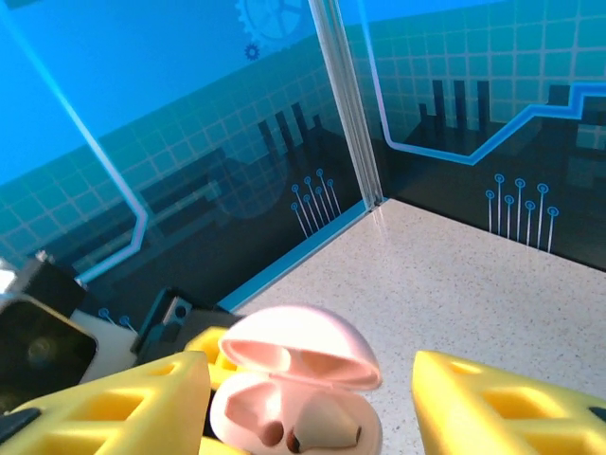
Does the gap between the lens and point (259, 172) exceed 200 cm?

No

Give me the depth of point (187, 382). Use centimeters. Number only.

7.9

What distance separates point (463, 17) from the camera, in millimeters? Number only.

549

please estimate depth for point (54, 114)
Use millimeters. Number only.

561

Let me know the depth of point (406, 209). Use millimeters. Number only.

870

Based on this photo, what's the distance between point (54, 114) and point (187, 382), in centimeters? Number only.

63.6

